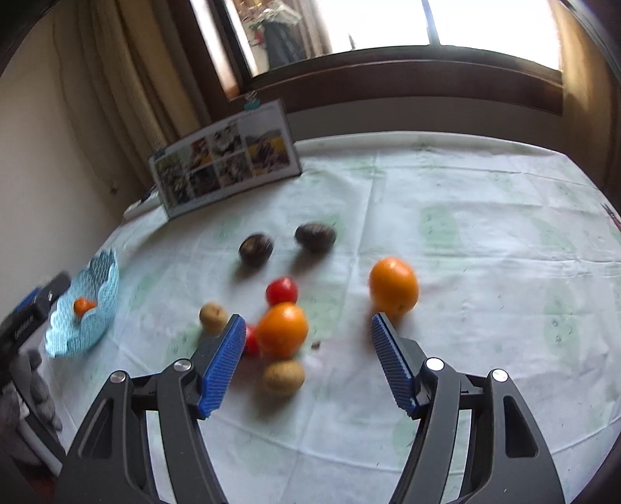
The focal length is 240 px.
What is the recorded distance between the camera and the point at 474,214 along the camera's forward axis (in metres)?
0.216

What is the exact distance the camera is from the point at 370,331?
165 millimetres

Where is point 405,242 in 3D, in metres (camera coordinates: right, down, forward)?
(0.094, -0.013, 0.218)

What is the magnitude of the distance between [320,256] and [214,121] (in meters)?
0.833

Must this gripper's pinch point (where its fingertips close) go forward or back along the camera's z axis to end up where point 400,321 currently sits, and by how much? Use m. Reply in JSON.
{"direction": "forward", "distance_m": 0.033}

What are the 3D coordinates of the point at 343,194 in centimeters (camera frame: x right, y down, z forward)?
(4.6, -8.3, 30.9)

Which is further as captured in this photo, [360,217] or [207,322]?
[360,217]

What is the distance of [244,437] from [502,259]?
257 mm

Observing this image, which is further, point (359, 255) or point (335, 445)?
point (359, 255)

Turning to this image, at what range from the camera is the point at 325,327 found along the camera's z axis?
178mm

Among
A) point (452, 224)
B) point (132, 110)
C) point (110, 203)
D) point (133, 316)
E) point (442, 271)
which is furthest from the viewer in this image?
point (110, 203)

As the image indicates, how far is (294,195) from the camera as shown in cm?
34.2

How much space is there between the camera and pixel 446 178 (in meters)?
0.277

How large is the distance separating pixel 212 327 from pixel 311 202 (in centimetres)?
20.4

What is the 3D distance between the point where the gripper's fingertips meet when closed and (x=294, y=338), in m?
0.030

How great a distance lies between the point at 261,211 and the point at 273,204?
21 millimetres

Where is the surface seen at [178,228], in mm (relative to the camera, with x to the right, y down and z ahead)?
(-239, -50, 390)

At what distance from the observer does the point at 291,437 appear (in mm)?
122

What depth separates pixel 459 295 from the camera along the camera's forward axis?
160 mm

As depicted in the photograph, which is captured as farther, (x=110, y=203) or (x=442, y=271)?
(x=110, y=203)

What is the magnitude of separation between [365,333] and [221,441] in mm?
136

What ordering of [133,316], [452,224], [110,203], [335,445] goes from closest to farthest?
[335,445]
[452,224]
[133,316]
[110,203]

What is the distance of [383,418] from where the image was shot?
117mm

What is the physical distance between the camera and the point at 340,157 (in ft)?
1.319

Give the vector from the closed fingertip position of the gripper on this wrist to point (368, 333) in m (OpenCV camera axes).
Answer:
(0.043, 0.020, 0.035)

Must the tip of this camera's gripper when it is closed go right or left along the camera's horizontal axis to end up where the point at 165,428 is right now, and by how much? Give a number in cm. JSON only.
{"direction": "left", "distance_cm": 3.9}

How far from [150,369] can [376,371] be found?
21.3cm
